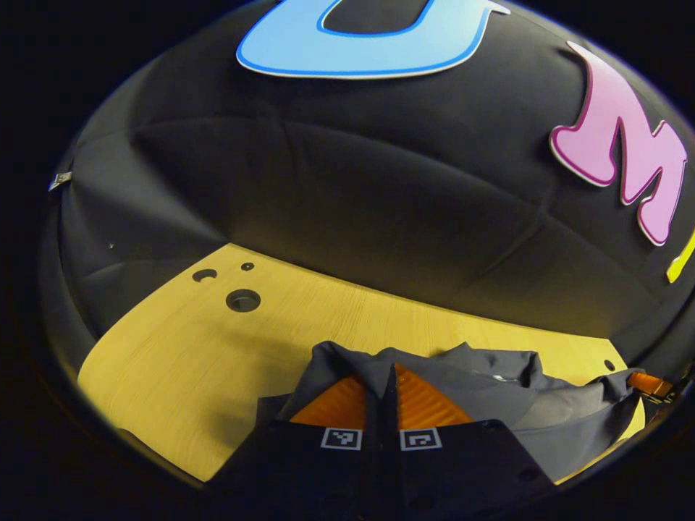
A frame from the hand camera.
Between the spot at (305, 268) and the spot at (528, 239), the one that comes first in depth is the spot at (528, 239).
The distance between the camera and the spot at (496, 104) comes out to 14.1 centimetres.
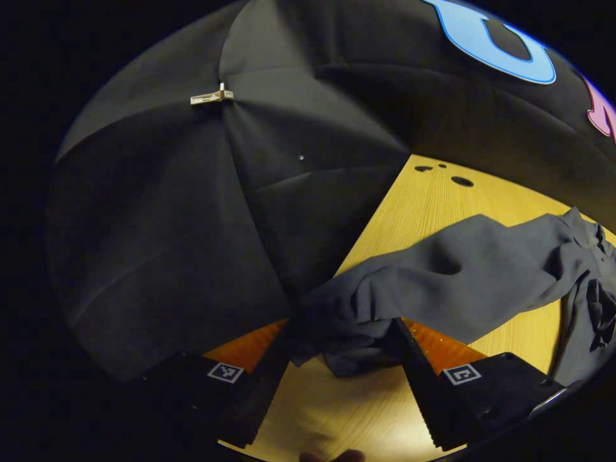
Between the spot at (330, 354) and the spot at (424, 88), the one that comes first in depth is the spot at (330, 354).
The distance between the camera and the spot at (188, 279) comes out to 41.2 centimetres.
